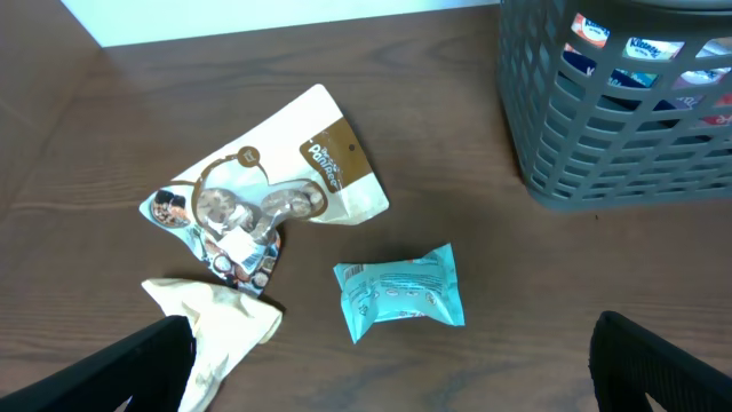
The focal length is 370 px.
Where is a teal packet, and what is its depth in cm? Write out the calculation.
Position in the image: (403, 290)
Endpoints: (343, 305), (456, 284)
Size in the image = sqrt((456 - 343)^2 + (305 - 284)^2) = 115 px
Physical size: about 11.0 cm
Depth = focal length * physical size / size in the image = 370 * 11.0 / 115 = 35.4 cm
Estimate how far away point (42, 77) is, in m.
0.59
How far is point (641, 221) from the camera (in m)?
0.38
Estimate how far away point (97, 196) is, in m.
0.52
